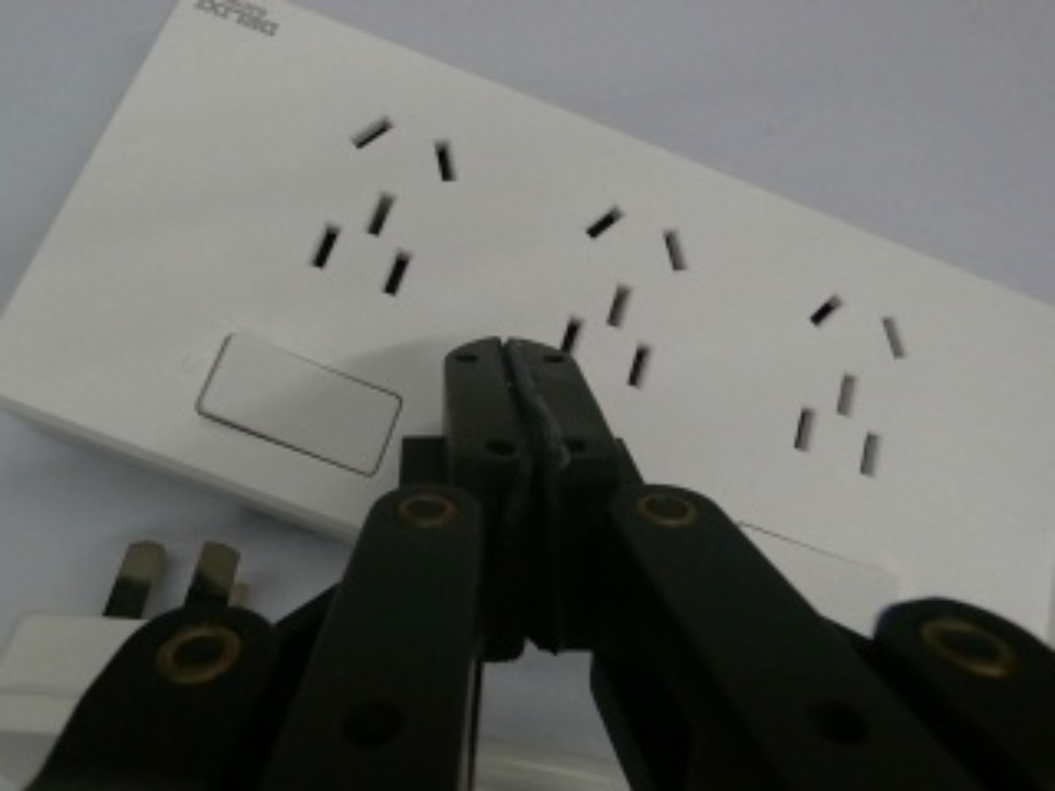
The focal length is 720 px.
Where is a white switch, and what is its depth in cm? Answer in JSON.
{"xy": [288, 400], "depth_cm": 11.2}
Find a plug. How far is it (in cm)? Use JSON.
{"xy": [60, 650], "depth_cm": 9.4}
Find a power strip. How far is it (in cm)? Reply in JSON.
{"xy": [341, 212], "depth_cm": 12.1}
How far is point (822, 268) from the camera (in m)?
0.131
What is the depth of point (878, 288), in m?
0.132
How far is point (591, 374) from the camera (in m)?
0.120
